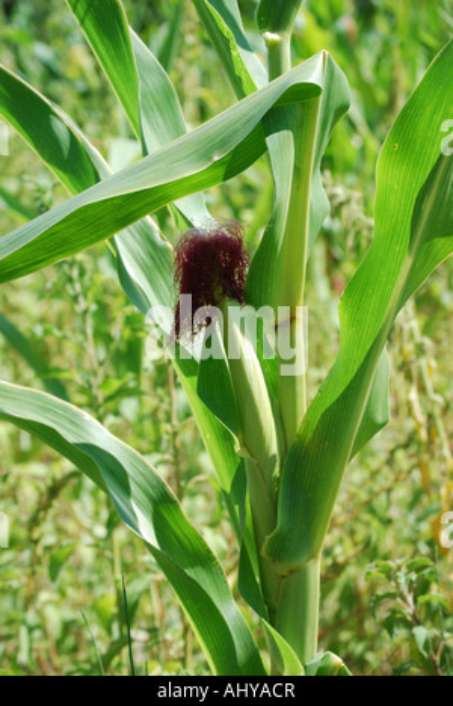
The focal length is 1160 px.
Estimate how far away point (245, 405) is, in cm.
83.0
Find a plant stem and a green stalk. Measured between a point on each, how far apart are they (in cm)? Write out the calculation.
Plant stem: at (301, 610), depth ≈ 85.9 cm
Green stalk: at (296, 264), depth ≈ 83.3 cm
Gap in the image plane ≈ 25.4 cm
Depth gap = 85.9 − 83.3 = 2.6 cm
Total distance = √(gap in the image plane² + depth gap²) = √(25.4² + 2.6²) = 25.5 cm
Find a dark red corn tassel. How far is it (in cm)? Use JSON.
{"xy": [209, 272], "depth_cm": 82.7}
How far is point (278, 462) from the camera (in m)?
0.860
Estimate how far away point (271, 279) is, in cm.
81.5
